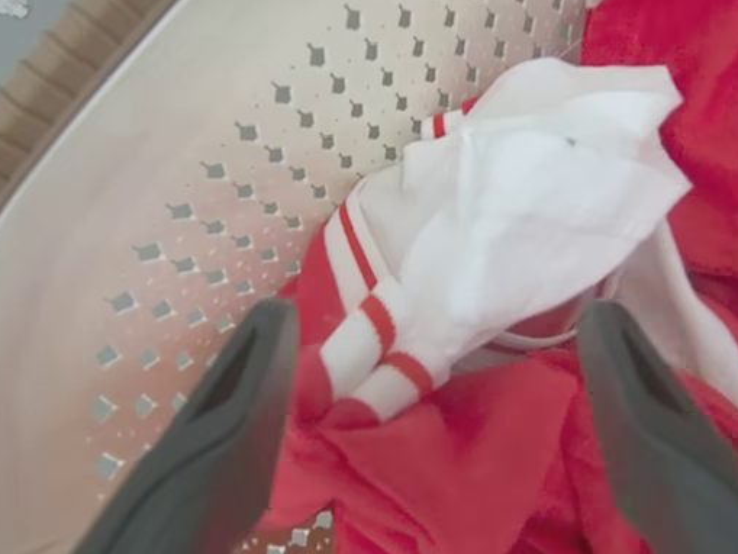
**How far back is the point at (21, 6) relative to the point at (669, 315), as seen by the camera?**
5.8 in

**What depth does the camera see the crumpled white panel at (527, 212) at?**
4.9 in

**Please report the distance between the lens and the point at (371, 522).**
5.1 in

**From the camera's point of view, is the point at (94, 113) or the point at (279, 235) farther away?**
the point at (279, 235)

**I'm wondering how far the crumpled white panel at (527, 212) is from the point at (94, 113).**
3.2 in

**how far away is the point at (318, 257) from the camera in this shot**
8.2 in

